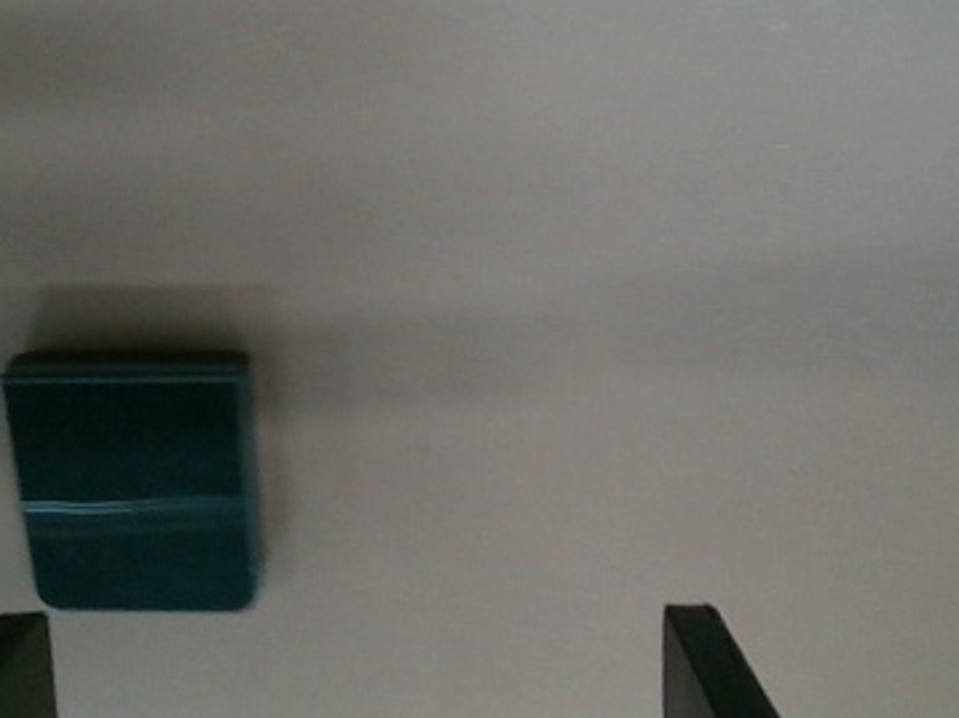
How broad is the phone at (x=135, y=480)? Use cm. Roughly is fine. Approximately 7 cm
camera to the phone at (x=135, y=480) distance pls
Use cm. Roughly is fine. Approximately 30 cm
